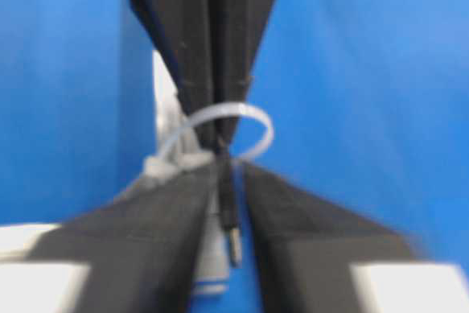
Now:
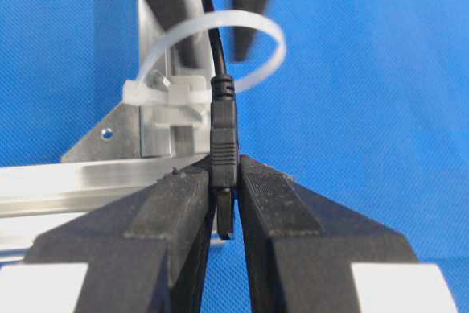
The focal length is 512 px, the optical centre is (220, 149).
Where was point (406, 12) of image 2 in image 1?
[370, 110]
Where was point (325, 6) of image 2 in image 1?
[304, 105]
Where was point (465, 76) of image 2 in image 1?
[419, 161]
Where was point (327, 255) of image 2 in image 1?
on the gripper
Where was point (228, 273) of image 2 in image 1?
out of view
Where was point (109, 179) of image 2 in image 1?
hidden
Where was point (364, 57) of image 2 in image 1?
[336, 145]
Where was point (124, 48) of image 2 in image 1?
[142, 136]
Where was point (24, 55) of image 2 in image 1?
[61, 140]
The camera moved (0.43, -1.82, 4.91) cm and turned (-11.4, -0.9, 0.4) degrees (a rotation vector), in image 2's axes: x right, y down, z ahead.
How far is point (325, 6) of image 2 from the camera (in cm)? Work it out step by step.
Same point in image 1: (304, 105)
Lens distortion: small
With the camera's turn undone = (304, 105) rotated by (11.4, 0.9, -0.4) degrees = (315, -2)
Shift in x = 315 − 325 = -10 px
Pixels from centre = 315 − 220 = 95 px
Depth = (focal length × move right − pixels from centre × move ahead) / shift = (512 × 0.43 − 95 × 4.91) / (-10) = (220.16 − 466.45) / (-10) = -246.29 / (-10) = 24.6 cm
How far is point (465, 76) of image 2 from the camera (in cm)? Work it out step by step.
Same point in image 1: (419, 161)
Lens distortion: small
With the camera's turn undone = (419, 161) rotated by (11.4, 0.9, -0.4) degrees = (431, 56)
Shift in x = 431 − 465 = -34 px
Pixels from centre = 431 − 220 = 211 px
Depth = (focal length × move right − pixels from centre × move ahead) / shift = (512 × 0.43 − 211 × 4.91) / (-34) = (220.16 − 1036.01) / (-34) = -815.85 / (-34) = 24.0 cm
